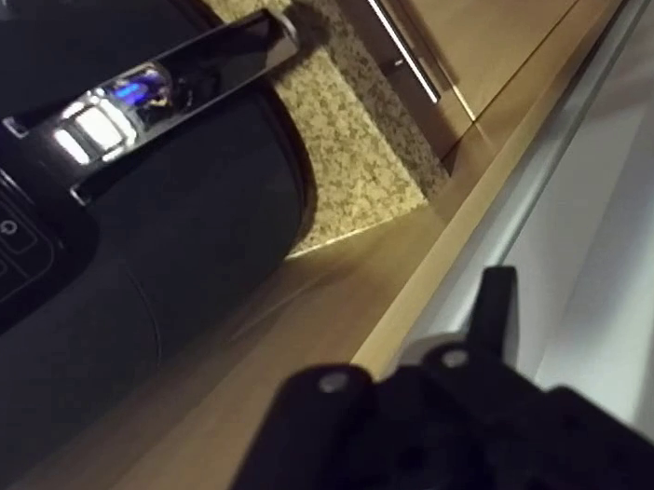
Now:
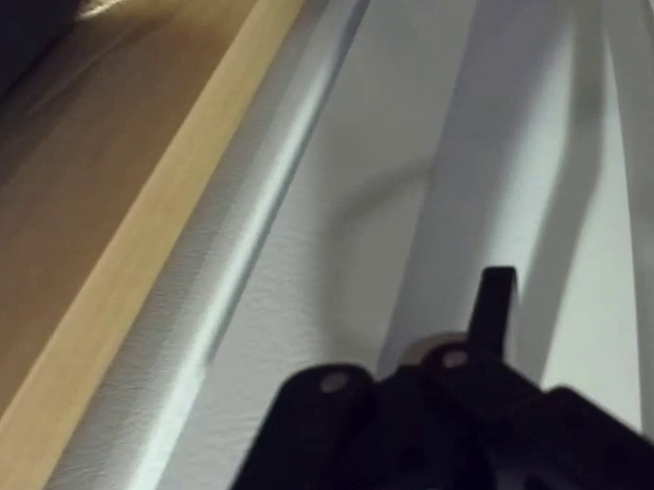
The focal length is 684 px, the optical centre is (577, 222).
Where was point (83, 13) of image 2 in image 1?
[288, 255]
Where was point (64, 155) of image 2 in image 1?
[256, 376]
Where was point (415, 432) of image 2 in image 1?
on the gripper
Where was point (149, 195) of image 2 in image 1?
hidden
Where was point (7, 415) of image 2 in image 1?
out of view
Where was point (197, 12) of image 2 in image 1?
[370, 271]
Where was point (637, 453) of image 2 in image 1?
on the gripper
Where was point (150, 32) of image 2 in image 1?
[333, 281]
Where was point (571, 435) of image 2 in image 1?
on the gripper
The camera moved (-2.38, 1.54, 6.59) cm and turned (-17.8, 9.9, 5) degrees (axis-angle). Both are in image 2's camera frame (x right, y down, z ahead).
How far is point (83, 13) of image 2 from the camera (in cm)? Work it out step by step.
Same point in image 1: (288, 255)
Lens distortion: small
Without the rotation = (288, 255) rotated by (17.8, -9.9, -5) degrees = (119, 65)
Shift in y = 65 - 13 = 52 px
Pixels from centre = 65 - 222 = -157 px
Depth = (focal length * move down - pixels from centre * move ahead) / shift = (684 * 1.54 - (-157) * 6.59) / 52 = (1053.36 - (-1034.63)) / 52 = 2087.99 / 52 = 40.2 cm
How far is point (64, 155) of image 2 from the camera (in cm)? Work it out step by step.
Same point in image 1: (256, 376)
Lens distortion: small
Without the rotation = (256, 376) rotated by (17.8, -9.9, -5) degrees = (116, 200)
Shift in x = 116 - 64 = 52 px
Pixels from centre = 116 - 577 = -461 px
Depth = (focal length * move right - pixels from centre * move ahead) / shift = (684 * (-2.38) - (-461) * 6.59) / 52 = (-1627.92 - (-3037.99)) / 52 = 1410.07 / 52 = 27.1 cm
